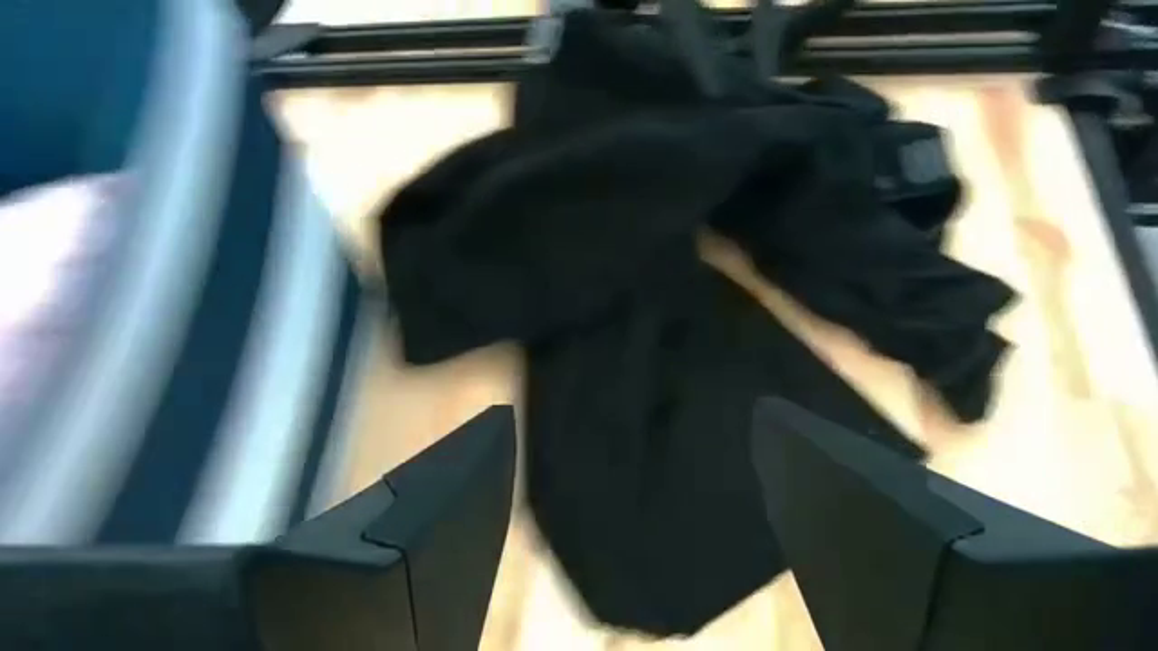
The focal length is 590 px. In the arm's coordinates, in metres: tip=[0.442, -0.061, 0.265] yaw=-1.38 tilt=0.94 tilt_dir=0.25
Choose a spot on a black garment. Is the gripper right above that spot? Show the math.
Black garment: at (540, 228)
Where the gripper would land: (647, 618)
Error right in the image ≈ -0.052 m
Error up in the image ≈ 0.207 m
Image right, in the arm's axes = (cos(yaw), sin(yaw)) = (cos(-1.38), sin(-1.38)) = (0.190, -0.982)
Image up, in the arm's axes = (-sin(yaw), cos(yaw)) = (0.982, 0.190)
Move = error right × image right + error up × image up = -0.052 × (0.190, -0.982) + 0.207 × (0.982, 0.190) = (0.193, 0.090) m
Target = tip + move = (0.442, -0.061) + (0.193, 0.090) = (0.635, 0.029) m
Length of the move = √(0.193² + 0.090²) = 0.213 m
Lined up (within 0.02 m)? 0.213 ≥ 0.02, so no
